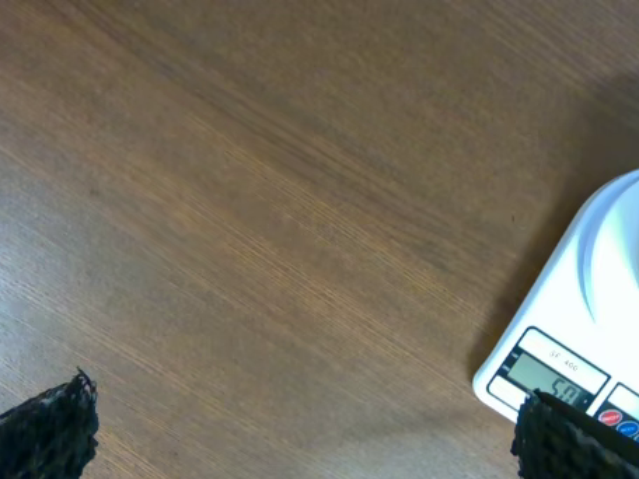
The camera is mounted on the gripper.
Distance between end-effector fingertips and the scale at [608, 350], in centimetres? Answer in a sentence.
The gap between the jaw tips and the scale at [608, 350] is about 29.4 cm.
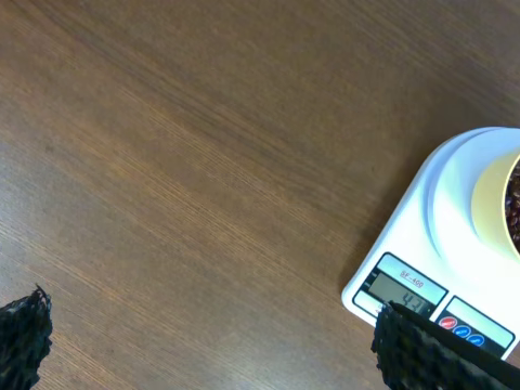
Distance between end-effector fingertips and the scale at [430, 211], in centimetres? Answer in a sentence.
The gap between the jaw tips and the scale at [430, 211] is about 27.5 cm.
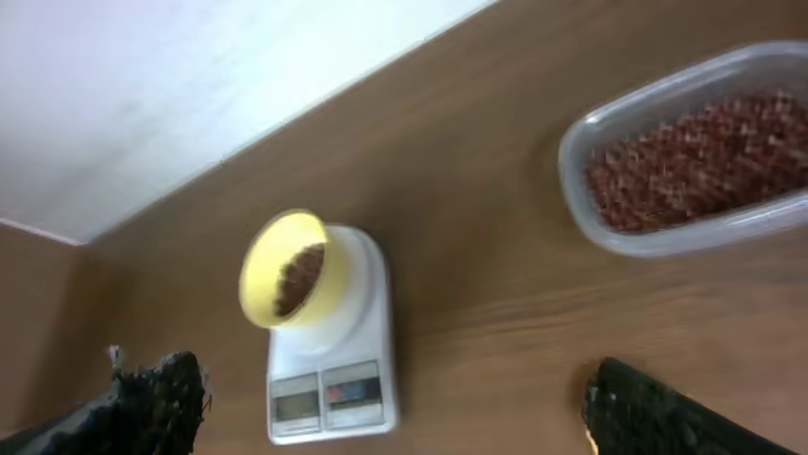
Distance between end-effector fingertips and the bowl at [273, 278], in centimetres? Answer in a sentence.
The gap between the jaw tips and the bowl at [273, 278] is about 38.6 cm.
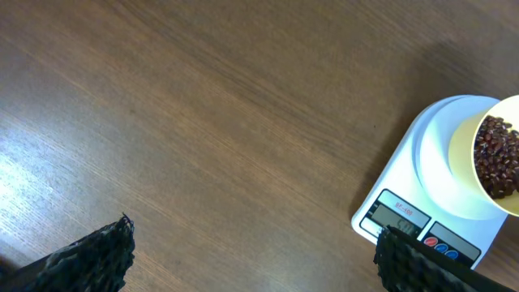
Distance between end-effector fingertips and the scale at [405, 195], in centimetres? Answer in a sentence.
The gap between the jaw tips and the scale at [405, 195] is about 27.4 cm.
